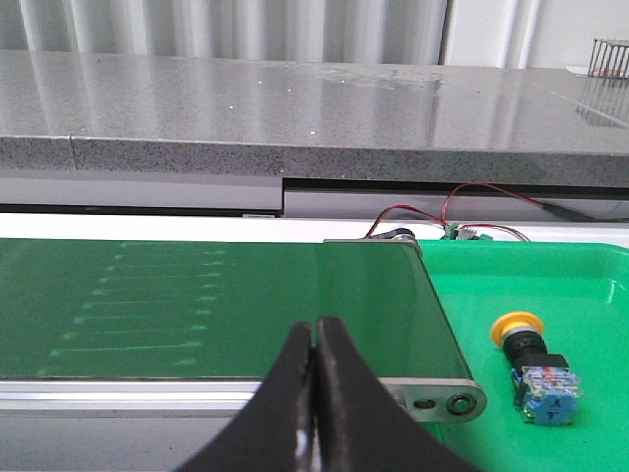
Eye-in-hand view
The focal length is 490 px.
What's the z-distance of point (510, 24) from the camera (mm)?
1017 mm
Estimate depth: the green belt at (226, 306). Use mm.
318 mm
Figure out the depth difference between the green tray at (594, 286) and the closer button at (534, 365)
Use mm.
136 mm
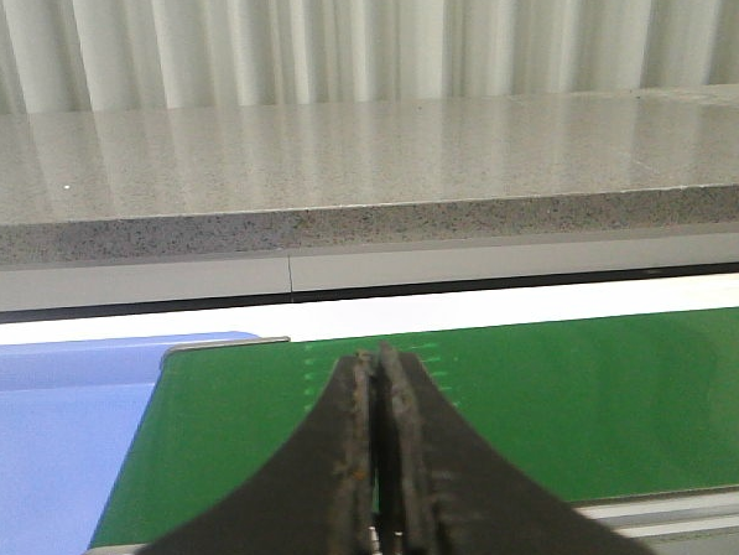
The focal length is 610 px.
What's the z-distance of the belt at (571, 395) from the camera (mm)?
326 mm
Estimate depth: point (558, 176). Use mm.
597 mm
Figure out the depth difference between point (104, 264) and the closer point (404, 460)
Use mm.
459 mm
